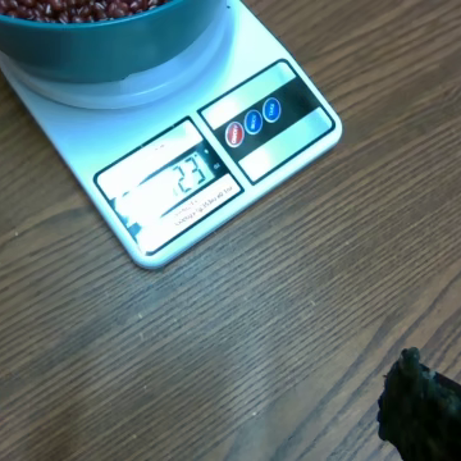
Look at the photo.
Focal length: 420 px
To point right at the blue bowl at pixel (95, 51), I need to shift four centimetres left and six centimetres up.
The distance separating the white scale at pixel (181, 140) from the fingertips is seventeen centimetres.
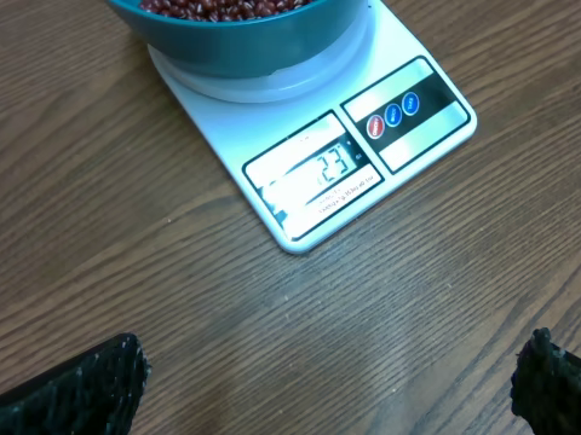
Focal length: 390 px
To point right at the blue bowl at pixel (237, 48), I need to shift five centimetres left and six centimetres up.
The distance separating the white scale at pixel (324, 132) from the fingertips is seventeen centimetres.
